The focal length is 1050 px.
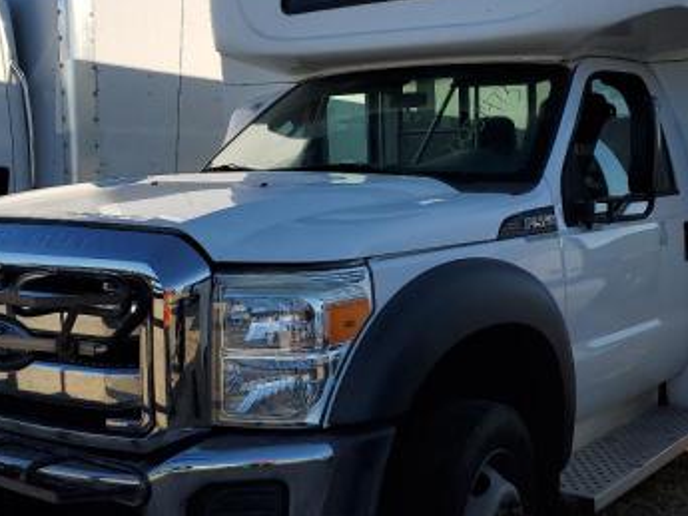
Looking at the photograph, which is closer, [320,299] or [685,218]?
[320,299]

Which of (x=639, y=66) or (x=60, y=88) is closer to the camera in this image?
(x=639, y=66)

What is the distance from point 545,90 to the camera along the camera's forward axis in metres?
4.17

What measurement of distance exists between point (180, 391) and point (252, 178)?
4.65 feet

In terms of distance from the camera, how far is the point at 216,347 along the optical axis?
2882 mm

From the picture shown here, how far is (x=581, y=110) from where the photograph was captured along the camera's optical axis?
13.7 ft

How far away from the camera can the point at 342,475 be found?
2864mm

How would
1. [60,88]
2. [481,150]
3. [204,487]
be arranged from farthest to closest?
[60,88] → [481,150] → [204,487]

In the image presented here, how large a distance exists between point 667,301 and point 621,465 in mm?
818

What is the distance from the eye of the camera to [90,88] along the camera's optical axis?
6.40 meters

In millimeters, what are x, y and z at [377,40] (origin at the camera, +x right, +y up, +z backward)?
(147, 932, -4516)

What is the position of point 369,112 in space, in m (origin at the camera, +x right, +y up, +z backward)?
(0.11, 0.63, -4.54)

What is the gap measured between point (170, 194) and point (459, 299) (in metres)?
1.08

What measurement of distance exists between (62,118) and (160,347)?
3854 mm

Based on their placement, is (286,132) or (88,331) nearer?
(88,331)

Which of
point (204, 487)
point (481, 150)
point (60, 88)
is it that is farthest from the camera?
point (60, 88)

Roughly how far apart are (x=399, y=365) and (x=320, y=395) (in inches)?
10.1

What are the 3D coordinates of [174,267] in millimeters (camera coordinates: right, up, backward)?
(-453, -27, -2874)

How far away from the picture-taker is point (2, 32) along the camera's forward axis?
6.43 metres

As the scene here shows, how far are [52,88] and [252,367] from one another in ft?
13.3

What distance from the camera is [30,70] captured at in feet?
21.4

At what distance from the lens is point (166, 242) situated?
9.69 feet
